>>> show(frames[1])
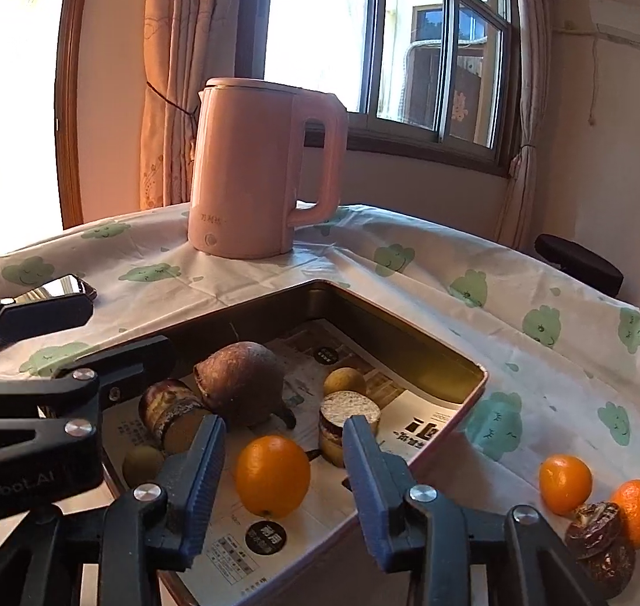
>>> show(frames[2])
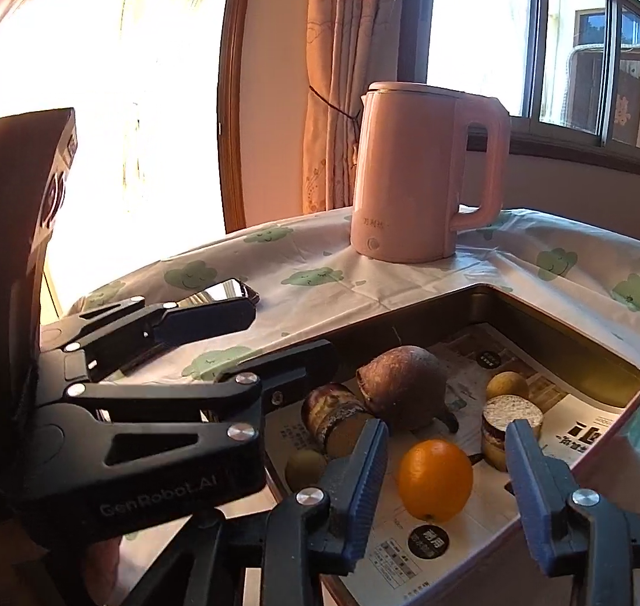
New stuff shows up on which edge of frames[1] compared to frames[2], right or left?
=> Right.
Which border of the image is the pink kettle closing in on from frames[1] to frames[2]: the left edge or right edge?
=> Right edge.
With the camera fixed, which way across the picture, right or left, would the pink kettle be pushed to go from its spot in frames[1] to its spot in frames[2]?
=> Right.
